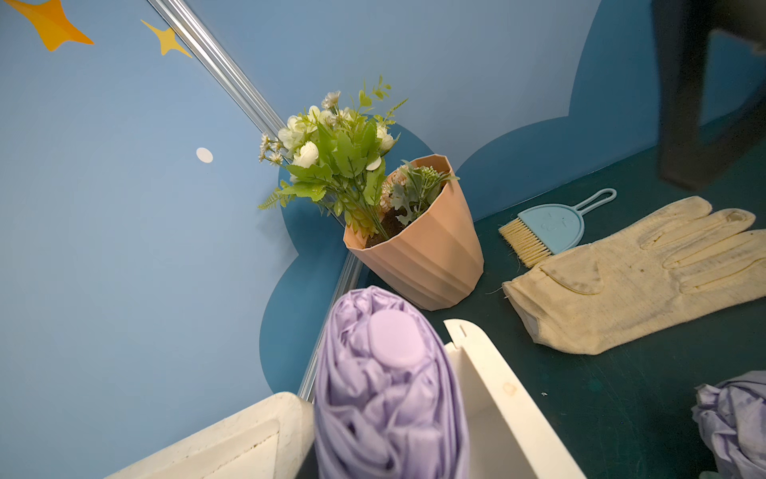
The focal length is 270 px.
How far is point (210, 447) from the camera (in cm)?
16.8
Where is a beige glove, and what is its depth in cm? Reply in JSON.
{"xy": [676, 268], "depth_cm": 29.7}
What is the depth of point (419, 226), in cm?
33.4
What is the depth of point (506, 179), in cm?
53.0
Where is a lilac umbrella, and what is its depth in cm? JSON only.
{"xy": [389, 418], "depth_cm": 7.5}
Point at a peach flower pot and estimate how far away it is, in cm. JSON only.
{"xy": [429, 262], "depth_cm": 36.8}
